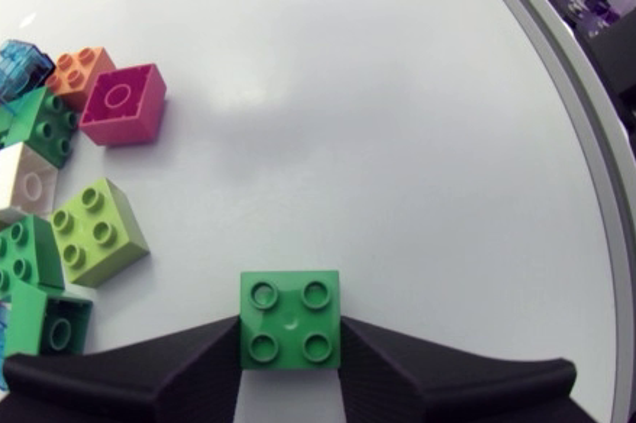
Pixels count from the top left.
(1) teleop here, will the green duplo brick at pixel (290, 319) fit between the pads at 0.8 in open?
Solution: No.
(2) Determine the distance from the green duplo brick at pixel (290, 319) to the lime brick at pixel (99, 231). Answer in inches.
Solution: 3.0 in.
